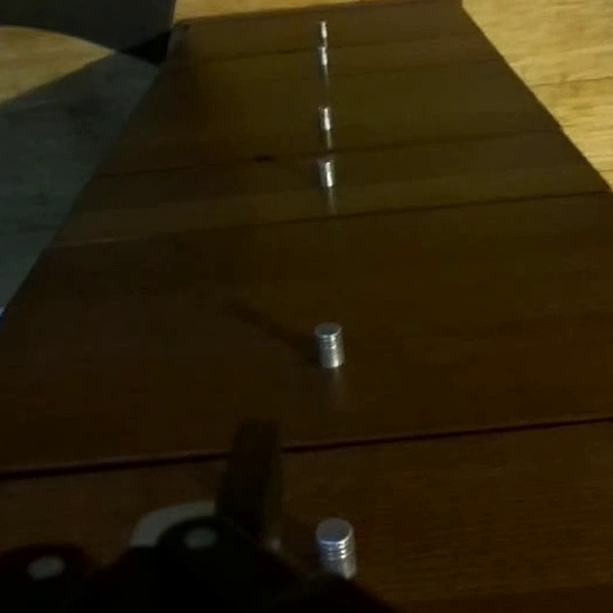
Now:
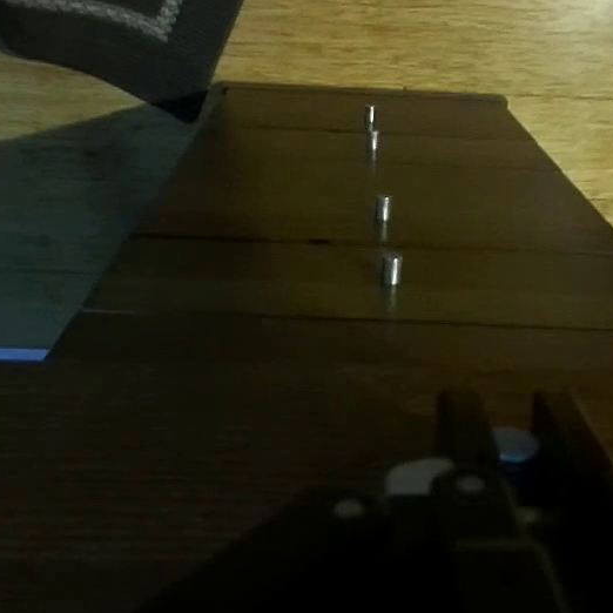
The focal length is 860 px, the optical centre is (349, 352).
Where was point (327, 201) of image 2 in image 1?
[276, 120]
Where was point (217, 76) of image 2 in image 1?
[178, 15]
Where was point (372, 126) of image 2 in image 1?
[324, 41]
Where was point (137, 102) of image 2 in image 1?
[107, 52]
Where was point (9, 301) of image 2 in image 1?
[22, 262]
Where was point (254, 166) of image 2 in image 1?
[210, 97]
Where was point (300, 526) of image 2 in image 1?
on the gripper
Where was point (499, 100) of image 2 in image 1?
out of view
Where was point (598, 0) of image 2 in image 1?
out of view
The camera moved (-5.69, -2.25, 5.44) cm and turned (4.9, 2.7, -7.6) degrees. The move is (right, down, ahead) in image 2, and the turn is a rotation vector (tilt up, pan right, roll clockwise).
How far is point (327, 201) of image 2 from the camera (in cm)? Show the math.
Match in image 1: (276, 120)
Lens distortion: small
With the camera's turn undone = (276, 120) rotated by (-4.9, -2.7, 7.6) degrees = (263, 186)
Disparity in x = 263 - 327 = -64 px
Pixels from centre = 263 - 349 = -86 px
Depth = (focal length * move right - pixels from centre * move ahead) / disparity = (860 * (-5.69) - (-86) * 5.44) / (-64) = (-4893.4 - (-467.84)) / (-64) = -4425.56 / (-64) = 69.1 cm
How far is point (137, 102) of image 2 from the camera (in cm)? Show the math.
Match in image 1: (107, 52)
Lens distortion: small
With the camera's turn undone = (107, 52) rotated by (-4.9, -2.7, 7.6) degrees = (107, 97)
Disparity in x = 107 - 137 = -30 px
Pixels from centre = 107 - 349 = -242 px
Depth = (focal length * move right - pixels from centre * move ahead) / disparity = (860 * (-5.69) - (-242) * 5.44) / (-30) = (-4893.4 - (-1316.48)) / (-30) = -3576.92 / (-30) = 119.2 cm
